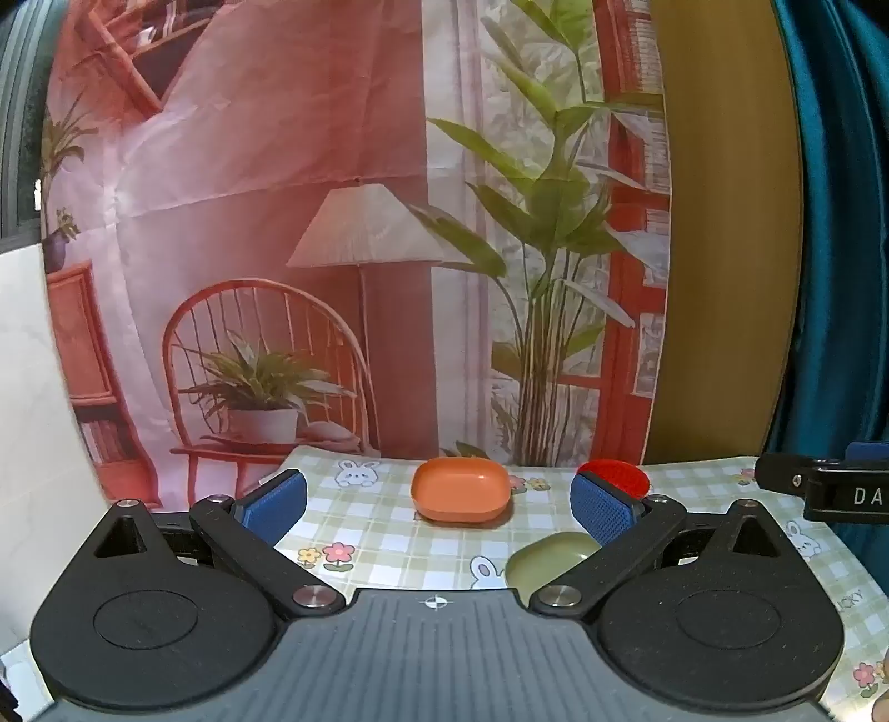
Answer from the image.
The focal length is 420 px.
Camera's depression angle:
18 deg
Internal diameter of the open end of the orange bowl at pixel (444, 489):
143 mm
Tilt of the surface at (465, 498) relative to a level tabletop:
2 deg
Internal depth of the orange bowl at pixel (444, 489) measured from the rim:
26 mm
